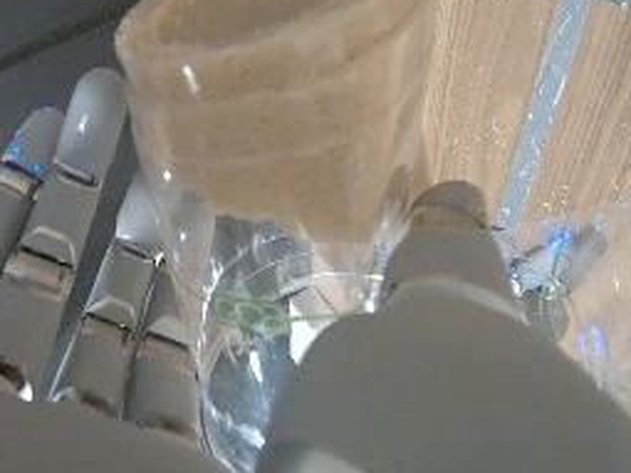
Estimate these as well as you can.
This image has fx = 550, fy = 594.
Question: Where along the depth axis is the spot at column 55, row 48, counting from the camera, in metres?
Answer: Roughly 0.46 m.

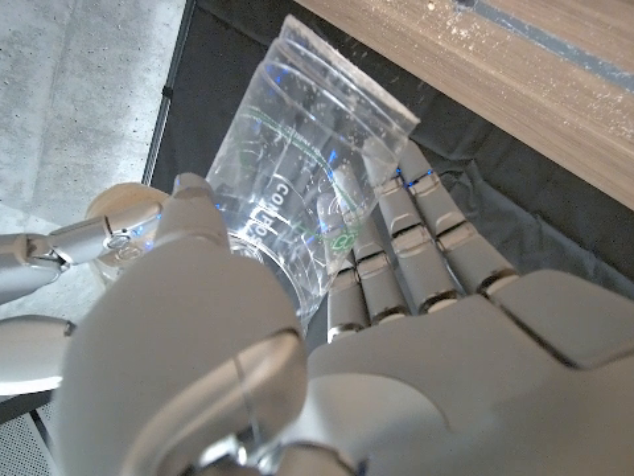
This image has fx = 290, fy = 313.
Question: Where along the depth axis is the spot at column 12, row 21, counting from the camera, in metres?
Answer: Roughly 0.64 m.

